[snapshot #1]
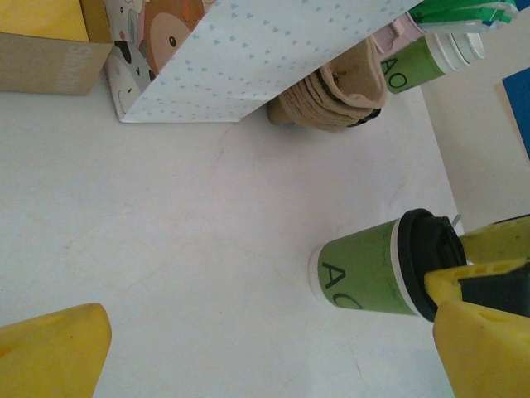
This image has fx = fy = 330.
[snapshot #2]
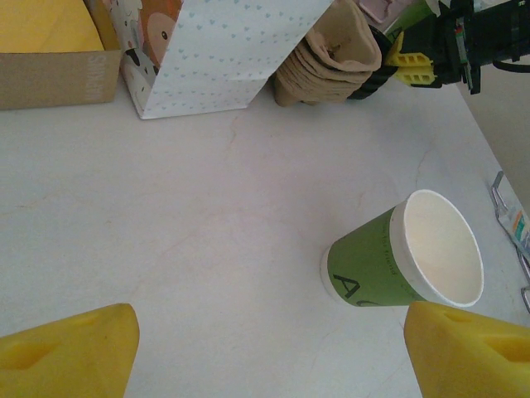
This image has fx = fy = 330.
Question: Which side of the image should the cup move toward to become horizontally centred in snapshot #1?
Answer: left

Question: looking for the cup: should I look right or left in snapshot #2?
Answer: right

